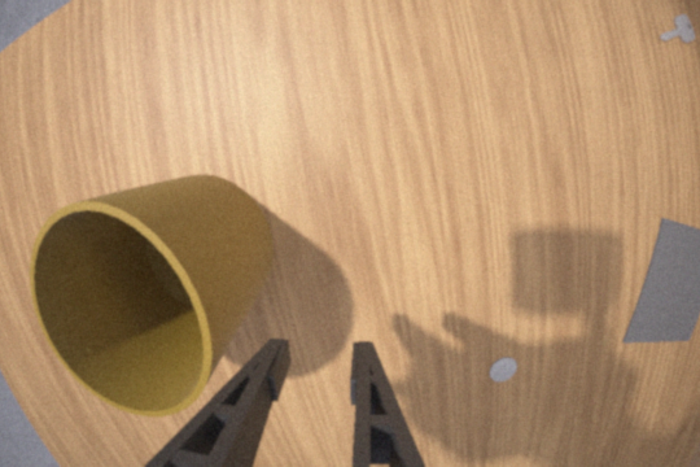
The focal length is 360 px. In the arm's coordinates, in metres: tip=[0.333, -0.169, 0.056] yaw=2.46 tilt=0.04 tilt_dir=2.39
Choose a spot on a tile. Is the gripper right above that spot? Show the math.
Tile: at (674, 284)
Going straight down, the gripper lands at: (335, 258)
Offset right in the image ≈ 0.274 m
Offset up in the image ≈ -0.030 m
Image right, in the arm's axes = (cos(yaw), sin(yaw)) = (cos(2.46), sin(2.46)) = (-0.777, 0.630)
Image up, in the arm's axes = (-sin(yaw), cos(yaw)) = (-0.630, -0.777)
Move = offset right × image right + offset up × image up = 0.274 × (-0.777, 0.630) + (-0.030) × (-0.630, -0.777) = (-0.194, 0.196) m
New position = tip + move = (0.333, -0.169) + (-0.194, 0.196) = (0.139, 0.027) m
Length of the move = √((-0.194)² + 0.196²) = 0.276 m
Lined up (within 0.02 m)? 0.276 ≥ 0.02, so no
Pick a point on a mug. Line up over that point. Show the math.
Mug: at (139, 297)
Going straight down, the gripper lands at: (335, 258)
Offset right in the image ≈ -0.115 m
Offset up in the image ≈ -0.016 m
Image right, in the arm's axes = (cos(yaw), sin(yaw)) = (cos(2.46), sin(2.46)) = (-0.777, 0.630)
Image up, in the arm's axes = (-sin(yaw), cos(yaw)) = (-0.630, -0.777)
Move = offset right × image right + offset up × image up = -0.115 × (-0.777, 0.630) + (-0.016) × (-0.630, -0.777) = (0.099, -0.060) m
New position = tip + move = (0.333, -0.169) + (0.099, -0.060) = (0.432, -0.229) m
Length of the move = √(0.099² + (-0.060)²) = 0.116 m
Lined up before the move (within 0.02 m)? 0.116 ≥ 0.02, so no
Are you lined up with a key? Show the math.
Key: at (679, 30)
Going straight down, the gripper lands at: (335, 258)
Offset right in the image ≈ 0.260 m
Offset up in the image ≈ 0.176 m
Image right, in the arm's axes = (cos(yaw), sin(yaw)) = (cos(2.46), sin(2.46)) = (-0.777, 0.630)
Image up, in the arm's axes = (-sin(yaw), cos(yaw)) = (-0.630, -0.777)
Move = offset right × image right + offset up × image up = 0.260 × (-0.777, 0.630) + 0.176 × (-0.630, -0.777) = (-0.313, 0.027) m
New position = tip + move = (0.333, -0.169) + (-0.313, 0.027) = (0.020, -0.142) m
Length of the move = √((-0.313)² + 0.027²) = 0.314 m
Lined up (within 0.02 m)? 0.314 ≥ 0.02, so no
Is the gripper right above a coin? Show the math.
Coin: at (503, 369)
Going straight down, the gripper lands at: (335, 258)
Offset right in the image ≈ 0.114 m
Offset up in the image ≈ -0.083 m
Image right, in the arm's axes = (cos(yaw), sin(yaw)) = (cos(2.46), sin(2.46)) = (-0.777, 0.630)
Image up, in the arm's axes = (-sin(yaw), cos(yaw)) = (-0.630, -0.777)
Move = offset right × image right + offset up × image up = 0.114 × (-0.777, 0.630) + (-0.083) × (-0.630, -0.777) = (-0.036, 0.136) m
New position = tip + move = (0.333, -0.169) + (-0.036, 0.136) = (0.297, -0.033) m
Length of the move = √((-0.036)² + 0.136²) = 0.141 m
Lined up (within 0.02 m)? 0.141 ≥ 0.02, so no
